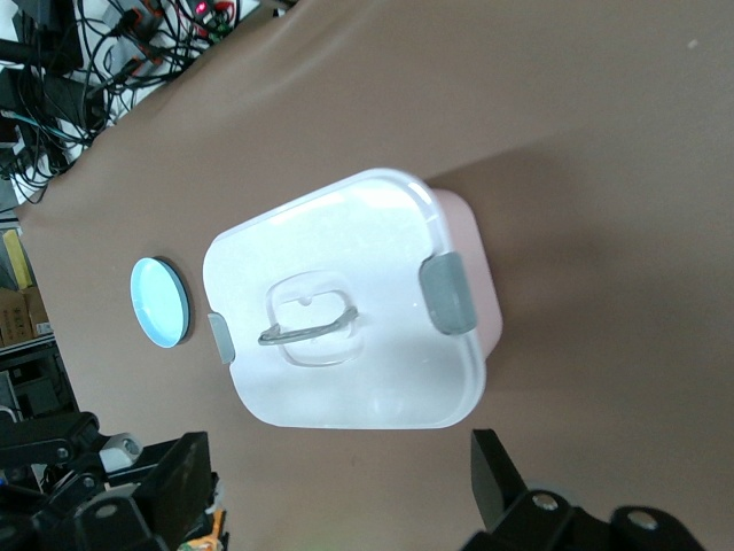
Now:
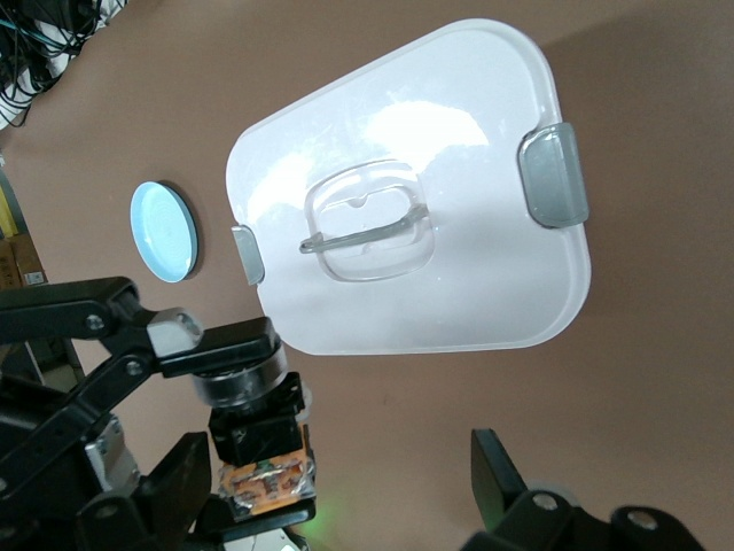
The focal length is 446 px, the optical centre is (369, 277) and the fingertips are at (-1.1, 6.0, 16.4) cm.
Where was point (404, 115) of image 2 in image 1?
[336, 237]
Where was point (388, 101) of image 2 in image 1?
[324, 225]
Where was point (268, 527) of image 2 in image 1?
out of view
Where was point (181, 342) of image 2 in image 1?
[123, 462]
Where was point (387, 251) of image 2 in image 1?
[330, 343]
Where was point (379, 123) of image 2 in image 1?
[318, 241]
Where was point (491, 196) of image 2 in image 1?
[403, 306]
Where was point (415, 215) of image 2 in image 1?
[347, 317]
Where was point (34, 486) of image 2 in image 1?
out of view
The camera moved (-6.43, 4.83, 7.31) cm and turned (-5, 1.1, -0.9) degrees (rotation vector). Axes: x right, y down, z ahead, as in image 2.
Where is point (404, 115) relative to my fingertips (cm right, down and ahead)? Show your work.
In image 1: (336, 237)
Lens distortion: small
Corrected for the turn = (336, 237) rotated by (5, -1.1, 0.9) degrees = (328, 197)
Disparity in y = 197 - 115 = 82 px
Pixels from centre = 197 - 277 = -80 px
Depth = (focal length * move down - pixels from centre * move ahead) / disparity = (446 * 4.83 - (-80) * 7.31) / 82 = (2154.18 - (-584.8)) / 82 = 2738.98 / 82 = 33.4 cm
Right of the camera = (x - centre x) * depth / focal length = (404 - 369) * 33.4 / 446 = 2.6 cm
Down from the camera = (y - centre y) * depth / focal length = (115 - 277) * 33.4 / 446 = -12.1 cm
Offset = (right, down, depth) - fingertips = (2.6, -12.1, 33.4) - (-1.1, 6.0, 16.4) = (3.7, -18.1, 17.0) cm
Is that point where the fingertips would close? no
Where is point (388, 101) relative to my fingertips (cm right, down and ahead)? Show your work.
In image 1: (324, 225)
Lens distortion: small
Corrected for the turn = (324, 225) rotated by (5, -1.1, 0.9) degrees = (316, 184)
Disparity in y = 184 - 101 = 83 px
Pixels from centre = 184 - 277 = -93 px
Depth = (focal length * move down - pixels from centre * move ahead) / disparity = (446 * 4.83 - (-93) * 7.31) / 83 = (2154.18 - (-679.83)) / 83 = 2834.01 / 83 = 34.1 cm
Right of the camera = (x - centre x) * depth / focal length = (388 - 369) * 34.1 / 446 = 1.5 cm
Down from the camera = (y - centre y) * depth / focal length = (101 - 277) * 34.1 / 446 = -13.5 cm
Offset = (right, down, depth) - fingertips = (1.5, -13.5, 34.1) - (-1.1, 6.0, 16.4) = (2.6, -19.5, 17.7) cm
Is that point where the fingertips would close? no
